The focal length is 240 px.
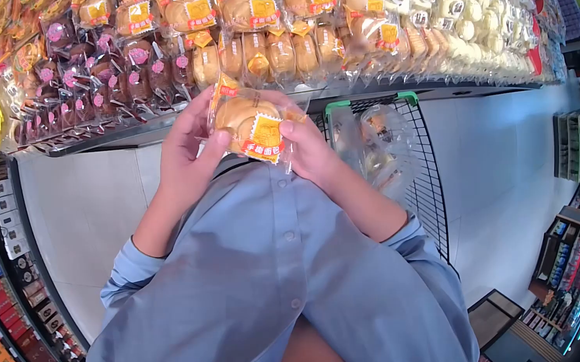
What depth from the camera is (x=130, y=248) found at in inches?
11.41

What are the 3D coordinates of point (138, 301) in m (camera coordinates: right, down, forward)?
(-0.163, 0.142, 0.204)

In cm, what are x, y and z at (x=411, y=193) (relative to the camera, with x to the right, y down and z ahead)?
(50.2, 5.9, 89.8)

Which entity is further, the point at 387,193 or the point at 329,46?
the point at 387,193

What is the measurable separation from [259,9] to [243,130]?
0.21 meters

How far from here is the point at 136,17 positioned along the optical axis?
269 millimetres

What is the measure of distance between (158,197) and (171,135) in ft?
0.28

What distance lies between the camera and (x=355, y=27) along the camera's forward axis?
330mm

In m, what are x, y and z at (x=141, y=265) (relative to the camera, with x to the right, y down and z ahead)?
(-0.212, 0.131, 0.287)

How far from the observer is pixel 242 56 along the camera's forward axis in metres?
0.38

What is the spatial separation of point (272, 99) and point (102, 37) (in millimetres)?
387

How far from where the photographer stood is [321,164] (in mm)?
325

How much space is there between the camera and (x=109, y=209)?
142.8cm

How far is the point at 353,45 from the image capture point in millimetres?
357

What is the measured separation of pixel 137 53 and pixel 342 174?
1.391 ft

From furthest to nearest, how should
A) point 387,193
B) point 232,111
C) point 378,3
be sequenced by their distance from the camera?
point 387,193, point 378,3, point 232,111

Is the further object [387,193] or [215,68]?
[387,193]

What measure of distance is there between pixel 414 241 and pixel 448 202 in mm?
2028

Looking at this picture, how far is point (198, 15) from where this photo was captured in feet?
0.97

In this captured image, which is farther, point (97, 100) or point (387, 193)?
point (387, 193)

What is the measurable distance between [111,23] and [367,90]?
71.6cm

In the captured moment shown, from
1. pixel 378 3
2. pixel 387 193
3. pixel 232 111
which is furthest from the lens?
pixel 387 193

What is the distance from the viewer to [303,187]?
1.139 ft
